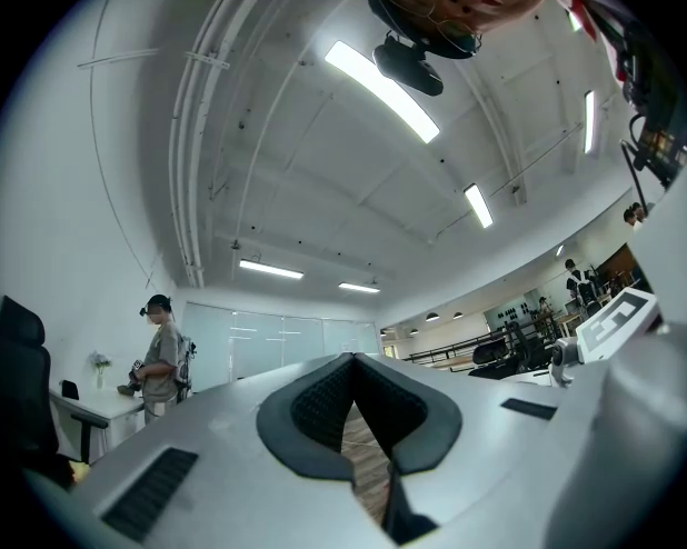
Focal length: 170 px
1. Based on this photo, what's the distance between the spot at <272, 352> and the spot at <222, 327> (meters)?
1.17m
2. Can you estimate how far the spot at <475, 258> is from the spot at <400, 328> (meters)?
3.44m
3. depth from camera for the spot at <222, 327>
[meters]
2.96m
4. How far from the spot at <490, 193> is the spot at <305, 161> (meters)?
3.73m
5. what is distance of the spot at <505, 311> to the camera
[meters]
5.08m
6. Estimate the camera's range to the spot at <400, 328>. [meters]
5.68m
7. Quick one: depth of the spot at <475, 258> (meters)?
3.45m
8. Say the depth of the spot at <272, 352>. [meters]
3.33m
